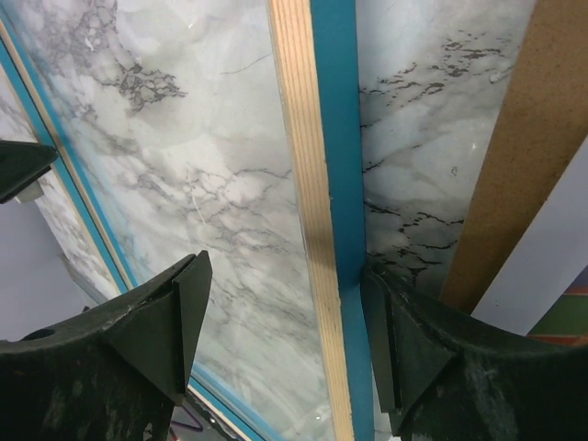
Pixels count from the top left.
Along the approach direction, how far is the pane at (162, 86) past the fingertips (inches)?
Something like 3.7 inches.
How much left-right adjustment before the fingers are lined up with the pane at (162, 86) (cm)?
Roughly 6.4 centimetres left for the pane at (162, 86).
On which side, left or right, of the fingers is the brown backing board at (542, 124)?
Right, I think.
